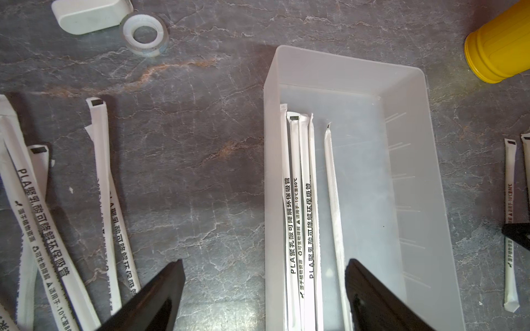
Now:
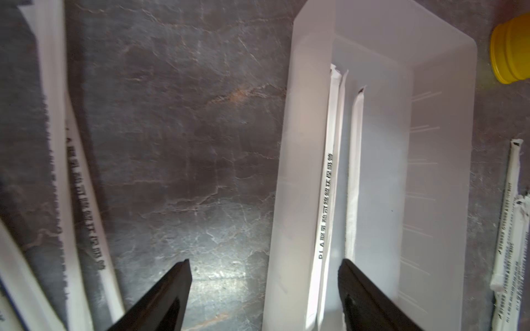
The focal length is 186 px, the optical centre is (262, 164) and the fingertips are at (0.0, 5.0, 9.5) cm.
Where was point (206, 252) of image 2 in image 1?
[211, 278]
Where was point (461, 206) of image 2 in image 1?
[440, 214]
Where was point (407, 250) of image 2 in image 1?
[408, 264]
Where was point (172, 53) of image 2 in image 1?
[175, 132]
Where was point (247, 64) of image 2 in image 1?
[230, 127]
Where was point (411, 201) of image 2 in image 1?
[402, 215]
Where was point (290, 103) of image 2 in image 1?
[266, 148]
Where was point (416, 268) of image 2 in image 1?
[418, 282]
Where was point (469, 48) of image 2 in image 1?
[417, 75]
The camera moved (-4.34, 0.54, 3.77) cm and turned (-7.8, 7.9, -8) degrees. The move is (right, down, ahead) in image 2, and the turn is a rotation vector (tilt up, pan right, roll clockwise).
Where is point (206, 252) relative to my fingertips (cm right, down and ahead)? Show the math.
Match in image 1: (211, 278)
Lens distortion: small
Without the rotation = (211, 278) rotated by (7.8, -7.9, 8) degrees = (173, 241)
Shift in x = 173 - 206 = -33 px
Pixels from centre = 173 - 262 = -89 px
Depth = (focal length * move right - pixels from centre * move ahead) / shift = (186 * (-4.34) - (-89) * 3.77) / (-33) = (-807.24 - (-335.53)) / (-33) = -471.71 / (-33) = 14.3 cm
Right of the camera ≈ -4.3 cm
Down from the camera ≈ 6.4 cm
Offset = (right, down, depth) - fingertips = (-4.3, 6.4, 14.3) - (0.0, 5.0, 9.5) = (-4.3, 1.4, 4.8) cm
Would the fingertips close on that exact spot? no
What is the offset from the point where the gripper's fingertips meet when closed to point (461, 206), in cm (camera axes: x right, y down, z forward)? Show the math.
Match in image 1: (440, 214)
Lens distortion: small
Without the rotation = (440, 214) rotated by (7.8, -7.9, 8) degrees = (386, 203)
Shift in x = 386 - 461 = -75 px
Pixels from centre = 386 - 262 = 124 px
Depth = (focal length * move right - pixels from centre * move ahead) / shift = (186 * (-4.34) - 124 * 3.77) / (-75) = (-807.24 - 467.48) / (-75) = -1274.72 / (-75) = 17.0 cm
Right of the camera ≈ 18.2 cm
Down from the camera ≈ 3.6 cm
Offset = (right, down, depth) - fingertips = (18.2, 3.6, 17.0) - (0.0, 5.0, 9.5) = (18.2, -1.4, 7.5) cm
Would the fingertips close on that exact spot? no
